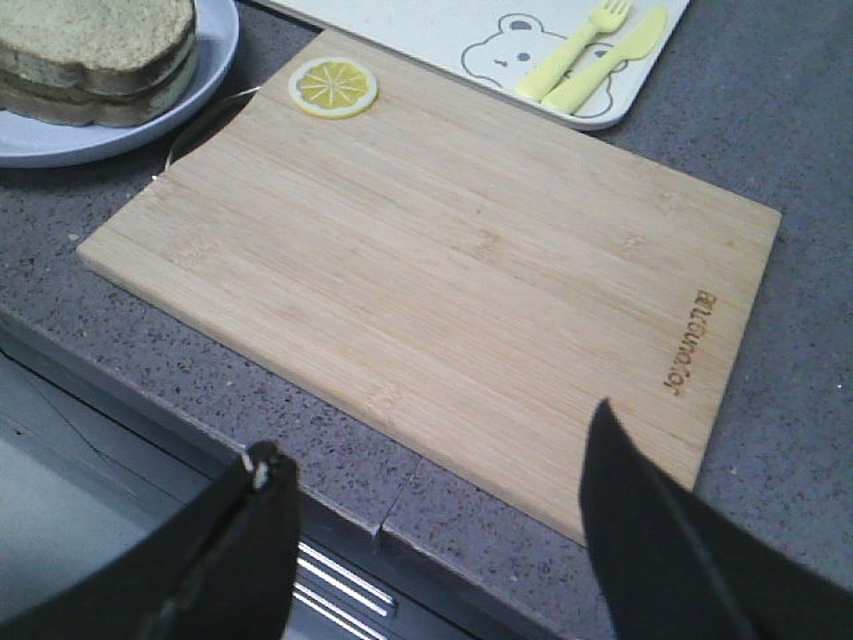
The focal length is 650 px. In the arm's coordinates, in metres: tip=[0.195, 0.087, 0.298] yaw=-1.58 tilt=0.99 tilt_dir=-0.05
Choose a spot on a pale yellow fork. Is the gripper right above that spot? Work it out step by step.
Pale yellow fork: at (543, 83)
Where the gripper would land: below the picture
Gap right in the picture ≈ 0.091 m
Gap up in the picture ≈ 0.351 m
Picture right, in the arm's axes = (cos(yaw), sin(yaw)) = (cos(-1.58), sin(-1.58)) = (-0.009, -1.000)
Picture up, in the arm's axes = (-sin(yaw), cos(yaw)) = (1.000, -0.009)
Move = gap right × picture right + gap up × picture up = 0.091 × (-0.009, -1.000) + 0.351 × (1.000, -0.009) = (0.350, -0.094) m
Target = tip + move = (0.195, 0.087) + (0.350, -0.094) = (0.545, -0.007) m
Length of the move = √(0.350² + (-0.094)²) = 0.362 m
Lined up (within 0.02 m)? 0.362 ≥ 0.02, so no
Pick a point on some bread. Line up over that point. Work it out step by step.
Bread: at (108, 47)
Where the gripper would land: below the picture
Gap right in the picture ≈ -0.180 m
Gap up in the picture ≈ 0.311 m
Picture right, in the arm's axes = (cos(yaw), sin(yaw)) = (cos(-1.58), sin(-1.58)) = (-0.009, -1.000)
Picture up, in the arm's axes = (-sin(yaw), cos(yaw)) = (1.000, -0.009)
Move = gap right × picture right + gap up × picture up = -0.180 × (-0.009, -1.000) + 0.311 × (1.000, -0.009) = (0.313, 0.177) m
Target = tip + move = (0.195, 0.087) + (0.313, 0.177) = (0.508, 0.264) m
Length of the move = √(0.313² + 0.177²) = 0.360 m
Lined up already (within 0.02 m)? 0.360 ≥ 0.02, so no
